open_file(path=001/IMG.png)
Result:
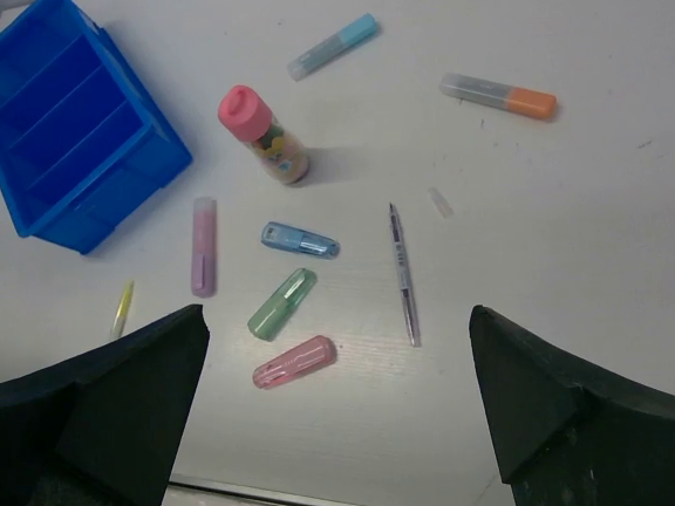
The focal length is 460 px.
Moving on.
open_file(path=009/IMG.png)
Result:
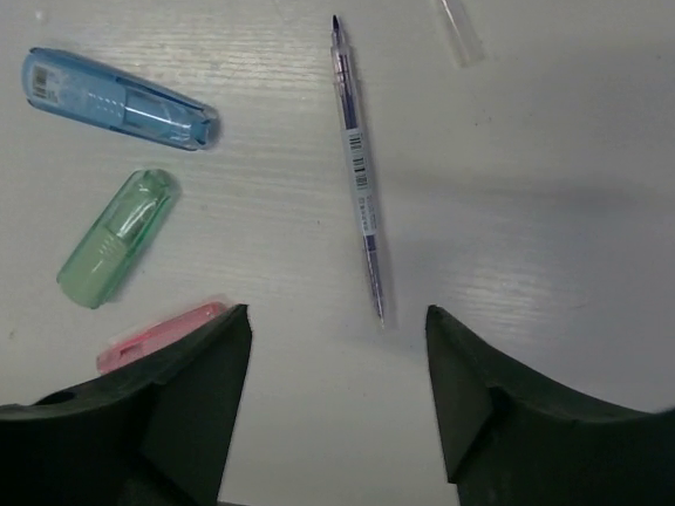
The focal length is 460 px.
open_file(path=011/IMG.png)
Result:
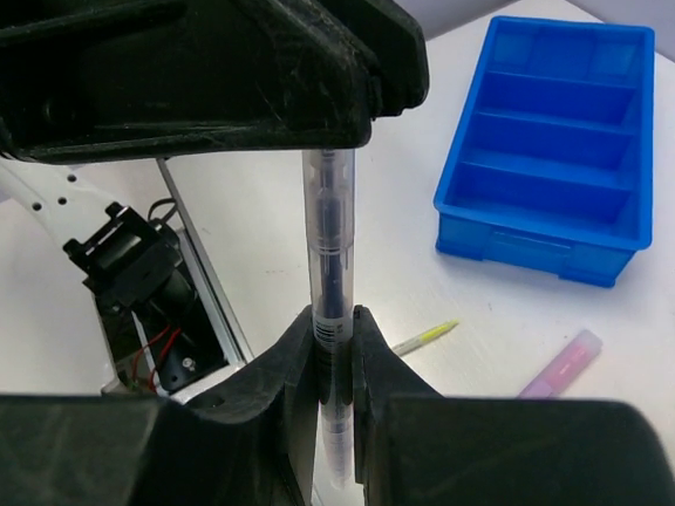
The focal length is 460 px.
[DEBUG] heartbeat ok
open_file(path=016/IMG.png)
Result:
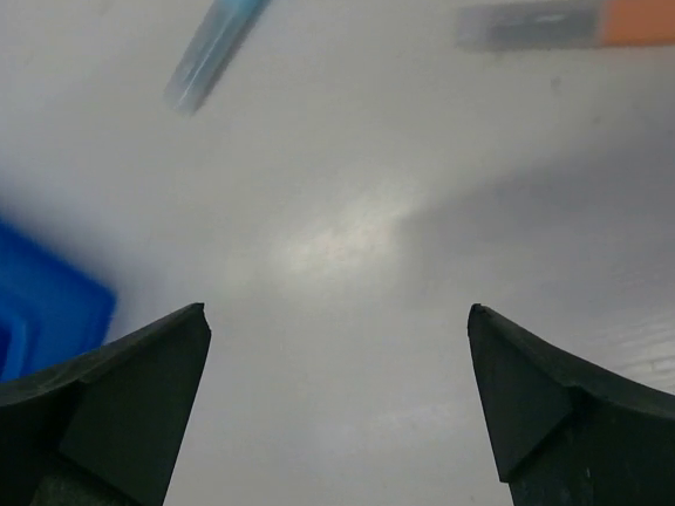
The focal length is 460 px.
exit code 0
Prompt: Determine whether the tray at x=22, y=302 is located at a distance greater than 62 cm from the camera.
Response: No.

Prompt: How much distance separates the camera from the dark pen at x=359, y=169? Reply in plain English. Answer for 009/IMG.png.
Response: Estimated at 20.8 cm.

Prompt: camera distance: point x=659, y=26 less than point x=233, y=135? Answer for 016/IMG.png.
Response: Yes.

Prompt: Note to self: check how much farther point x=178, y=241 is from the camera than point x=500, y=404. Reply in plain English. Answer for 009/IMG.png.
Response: My estimate is 16.3 cm.

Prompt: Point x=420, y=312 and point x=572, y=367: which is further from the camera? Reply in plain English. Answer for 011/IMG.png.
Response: Point x=420, y=312 sits farther back.

